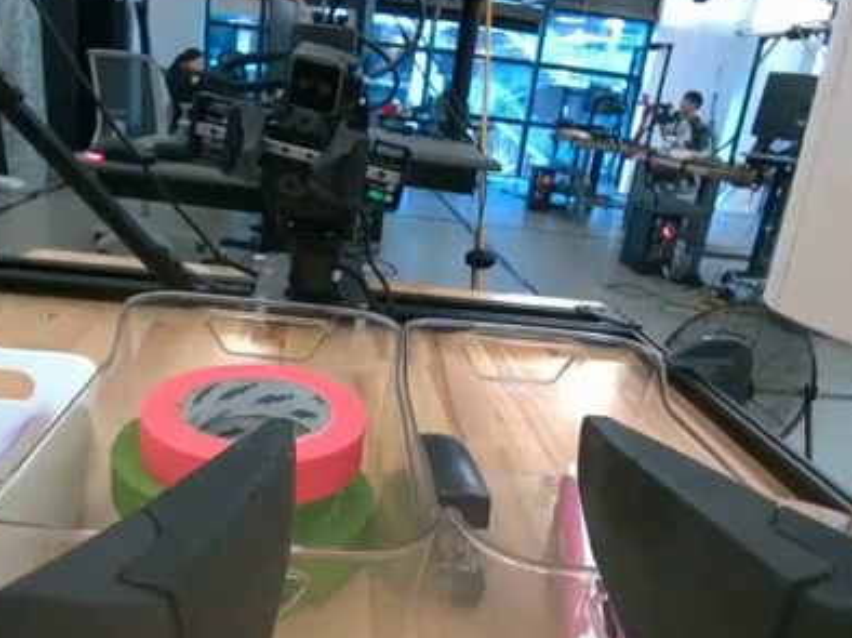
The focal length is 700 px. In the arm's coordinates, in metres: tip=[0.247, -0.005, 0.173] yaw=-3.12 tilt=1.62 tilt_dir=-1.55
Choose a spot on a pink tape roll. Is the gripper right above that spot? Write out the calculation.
Pink tape roll: at (213, 401)
Spot straight below the gripper: below the image
Offset right in the image ≈ -0.087 m
Offset up in the image ≈ 0.269 m
Image right, in the arm's axes = (cos(yaw), sin(yaw)) = (cos(-3.12), sin(-3.12)) = (-1.000, -0.022)
Image up, in the arm's axes = (-sin(yaw), cos(yaw)) = (0.022, -1.000)
Move = offset right * image right + offset up * image up = -0.087 * (-1.000, -0.022) + 0.269 * (0.022, -1.000) = (0.093, -0.267) m
Goal = tip + move = (0.247, -0.005) + (0.093, -0.267) = (0.340, -0.272) m
Distance to move = sqrt(0.093^2 + (-0.267)^2) = 0.283 m
Lined up (within 0.02 m)? 0.283 >= 0.02, so no
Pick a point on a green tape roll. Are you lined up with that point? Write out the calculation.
Green tape roll: at (331, 520)
Spot straight below the gripper: below the image
Offset right in the image ≈ -0.012 m
Offset up in the image ≈ 0.213 m
Image right, in the arm's axes = (cos(yaw), sin(yaw)) = (cos(-3.12), sin(-3.12)) = (-1.000, -0.022)
Image up, in the arm's axes = (-sin(yaw), cos(yaw)) = (0.022, -1.000)
Move = offset right * image right + offset up * image up = -0.012 * (-1.000, -0.022) + 0.213 * (0.022, -1.000) = (0.017, -0.213) m
Goal = tip + move = (0.247, -0.005) + (0.017, -0.213) = (0.264, -0.218) m
Distance to move = sqrt(0.017^2 + (-0.213)^2) = 0.214 m
Lined up (within 0.02 m)? 0.214 >= 0.02, so no
